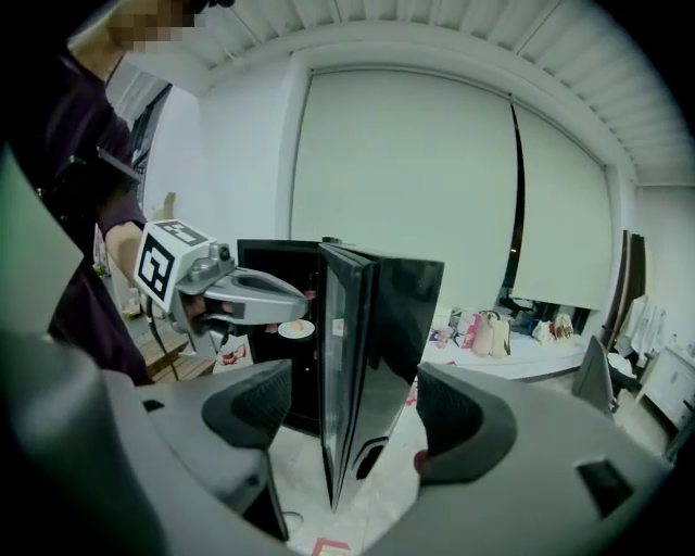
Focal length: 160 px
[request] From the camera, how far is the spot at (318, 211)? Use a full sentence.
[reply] From the viewpoint of this photo, the spot at (318, 211) is 1.079 meters away.
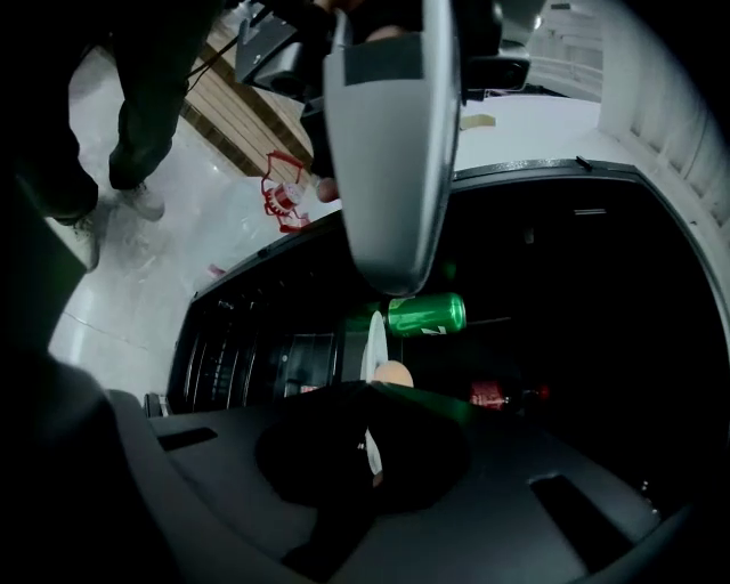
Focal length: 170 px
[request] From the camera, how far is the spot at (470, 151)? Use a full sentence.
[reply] From the viewpoint of this photo, the spot at (470, 151) is 0.843 meters away.
